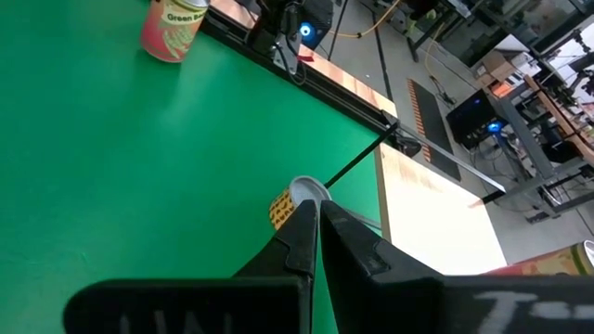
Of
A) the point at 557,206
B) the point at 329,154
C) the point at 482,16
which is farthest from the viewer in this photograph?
the point at 482,16

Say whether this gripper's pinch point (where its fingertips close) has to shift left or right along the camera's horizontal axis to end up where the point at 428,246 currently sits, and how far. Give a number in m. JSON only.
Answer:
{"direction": "right", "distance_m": 0.129}

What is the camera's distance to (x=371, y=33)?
376.4 centimetres

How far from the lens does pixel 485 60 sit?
4478mm

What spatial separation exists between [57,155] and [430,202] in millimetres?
416

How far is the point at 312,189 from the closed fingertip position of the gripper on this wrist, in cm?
29.2

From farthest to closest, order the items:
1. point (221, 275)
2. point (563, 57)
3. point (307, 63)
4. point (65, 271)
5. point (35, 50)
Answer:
point (563, 57) → point (307, 63) → point (35, 50) → point (221, 275) → point (65, 271)

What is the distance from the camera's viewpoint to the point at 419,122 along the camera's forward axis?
290.8 centimetres

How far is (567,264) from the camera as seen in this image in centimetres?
25.1

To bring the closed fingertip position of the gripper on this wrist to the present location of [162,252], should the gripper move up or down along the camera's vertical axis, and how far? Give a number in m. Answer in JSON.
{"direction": "down", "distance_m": 0.072}

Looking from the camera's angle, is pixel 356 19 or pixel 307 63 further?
pixel 356 19

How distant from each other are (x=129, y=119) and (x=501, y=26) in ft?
17.12

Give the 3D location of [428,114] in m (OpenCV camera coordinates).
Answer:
(1.420, -0.538, 3.159)

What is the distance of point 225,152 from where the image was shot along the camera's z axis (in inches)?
17.04

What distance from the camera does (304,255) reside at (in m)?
0.07

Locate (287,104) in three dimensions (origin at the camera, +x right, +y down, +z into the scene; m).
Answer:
(-0.012, -0.118, 0.582)

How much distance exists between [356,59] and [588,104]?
2.47m

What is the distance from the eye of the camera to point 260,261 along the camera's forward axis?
0.210ft

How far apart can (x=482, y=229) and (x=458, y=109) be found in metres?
3.48

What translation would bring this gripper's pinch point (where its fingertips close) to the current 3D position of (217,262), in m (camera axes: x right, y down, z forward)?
(-0.095, 0.089, 0.226)

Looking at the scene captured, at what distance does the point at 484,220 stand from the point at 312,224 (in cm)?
41.6

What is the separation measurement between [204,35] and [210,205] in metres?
0.36

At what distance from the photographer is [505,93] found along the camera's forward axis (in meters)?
3.72

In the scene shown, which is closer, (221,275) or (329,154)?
(221,275)

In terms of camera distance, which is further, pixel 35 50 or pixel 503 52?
pixel 503 52

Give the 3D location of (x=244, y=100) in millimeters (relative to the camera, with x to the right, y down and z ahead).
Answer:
(-84, -112, 520)

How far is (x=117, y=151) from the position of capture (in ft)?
1.14
